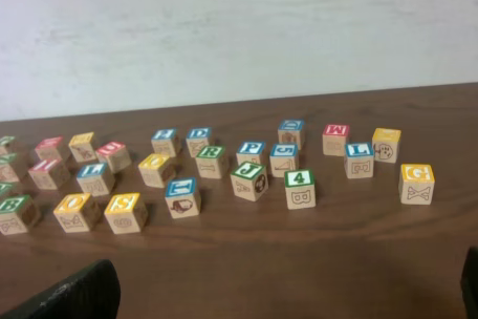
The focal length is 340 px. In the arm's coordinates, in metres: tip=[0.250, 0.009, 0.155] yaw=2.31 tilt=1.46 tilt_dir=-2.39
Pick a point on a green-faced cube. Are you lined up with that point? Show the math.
Green-faced cube: pixel (16, 214)
Spot straight below the gripper: below the picture
Offset right in the picture ≈ -0.303 m
Offset up in the picture ≈ 0.218 m
Picture right, in the arm's axes = (cos(yaw), sin(yaw)) = (cos(2.31), sin(2.31)) = (-0.674, 0.739)
Picture up, in the arm's axes = (-sin(yaw), cos(yaw)) = (-0.739, -0.674)
Move = offset right * picture right + offset up * picture up = -0.303 * (-0.674, 0.739) + 0.218 * (-0.739, -0.674) = (0.043, -0.371) m
New position = tip + move = (0.250, 0.009) + (0.043, -0.371) = (0.293, -0.362) m
Distance to move = sqrt(0.043^2 + (-0.371)^2) = 0.373 m
Lined up (within 0.02 m)? 0.373 >= 0.02, so no
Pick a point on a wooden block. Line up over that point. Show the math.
Wooden block: pixel (416, 176)
Spot straight below the gripper: below the picture
Offset right in the picture ≈ 0.123 m
Offset up in the picture ≈ 0.221 m
Picture right, in the arm's axes = (cos(yaw), sin(yaw)) = (cos(2.31), sin(2.31)) = (-0.674, 0.739)
Picture up, in the arm's axes = (-sin(yaw), cos(yaw)) = (-0.739, -0.674)
Move = offset right * picture right + offset up * picture up = 0.123 * (-0.674, 0.739) + 0.221 * (-0.739, -0.674) = (-0.246, -0.058) m
New position = tip + move = (0.250, 0.009) + (-0.246, -0.058) = (0.004, -0.049) m
Distance to move = sqrt((-0.246)^2 + (-0.058)^2) = 0.253 m
Lined up before moving (within 0.02 m)? 0.253 >= 0.02, so no
